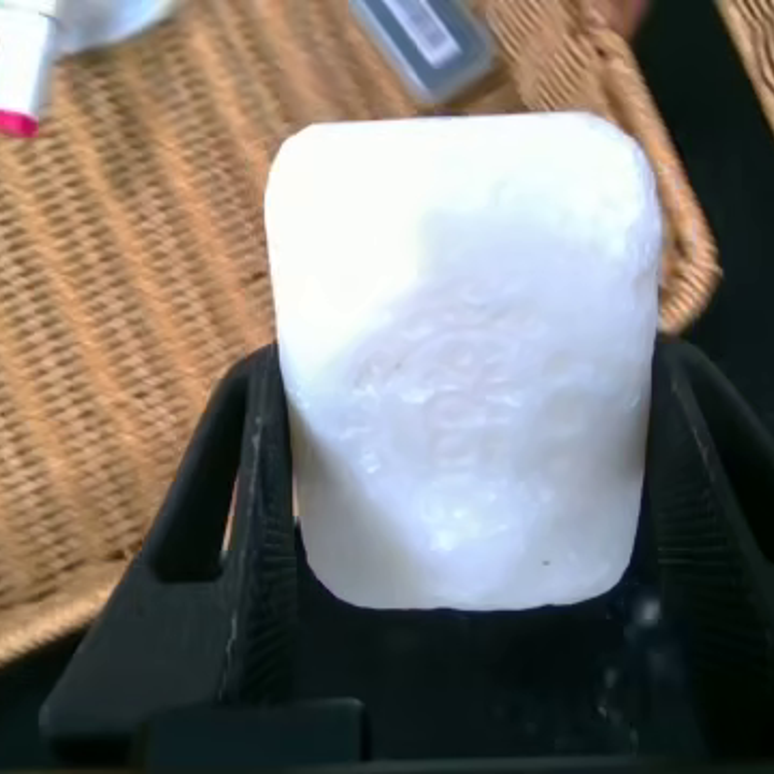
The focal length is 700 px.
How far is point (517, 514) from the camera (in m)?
0.112
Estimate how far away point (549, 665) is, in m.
0.272
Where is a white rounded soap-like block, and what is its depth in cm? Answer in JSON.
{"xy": [463, 228], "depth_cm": 9.7}
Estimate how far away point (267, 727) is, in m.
0.062
